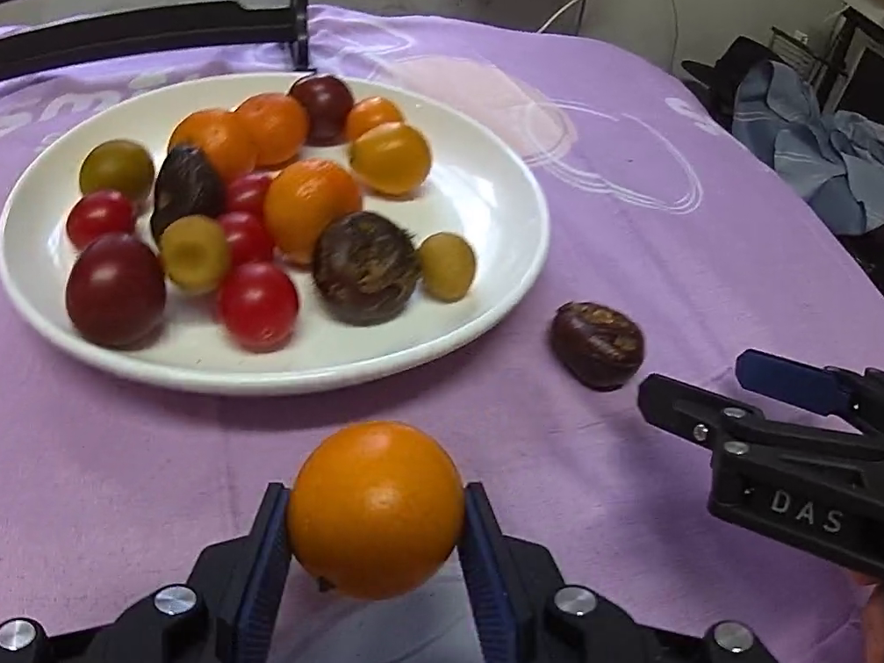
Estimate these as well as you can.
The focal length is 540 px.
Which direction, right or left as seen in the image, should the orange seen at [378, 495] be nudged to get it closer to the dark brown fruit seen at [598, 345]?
right
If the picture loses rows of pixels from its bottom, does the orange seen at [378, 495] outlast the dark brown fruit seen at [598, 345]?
no
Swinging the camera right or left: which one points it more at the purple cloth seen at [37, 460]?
left
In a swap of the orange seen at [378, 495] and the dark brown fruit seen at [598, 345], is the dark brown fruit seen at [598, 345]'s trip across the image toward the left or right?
left
